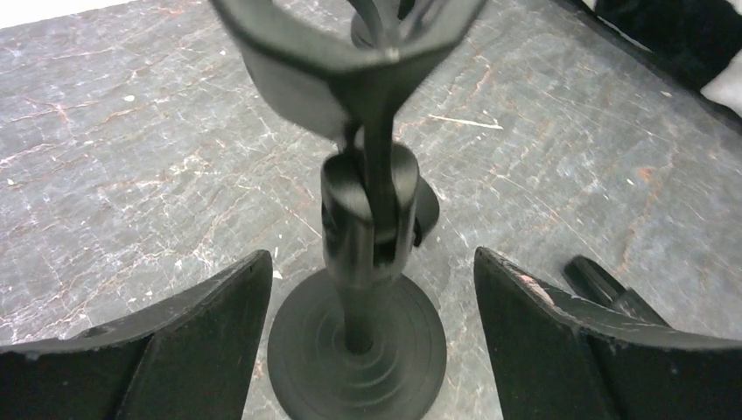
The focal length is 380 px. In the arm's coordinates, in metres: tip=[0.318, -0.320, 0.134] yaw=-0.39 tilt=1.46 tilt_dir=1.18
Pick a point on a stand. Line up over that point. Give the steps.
Stand: pixel (356, 340)
Where the gripper would land: (363, 337)
Offset right in the picture ≈ -0.004 m
Offset up in the picture ≈ -0.010 m
Picture right, in the arm's axes = (cos(yaw), sin(yaw)) = (cos(-0.39), sin(-0.39)) = (0.925, -0.380)
Picture up, in the arm's axes = (-sin(yaw), cos(yaw)) = (0.380, 0.925)
Move = offset right · picture right + offset up · picture up = -0.004 · (0.925, -0.380) + (-0.010) · (0.380, 0.925) = (-0.007, -0.008) m
Target = tip + move = (0.318, -0.320) + (-0.007, -0.008) = (0.311, -0.328) m
Distance to move = √((-0.007)² + (-0.008)²) = 0.011 m
Lined up to begin with (within 0.02 m)? 0.011 < 0.02, so yes
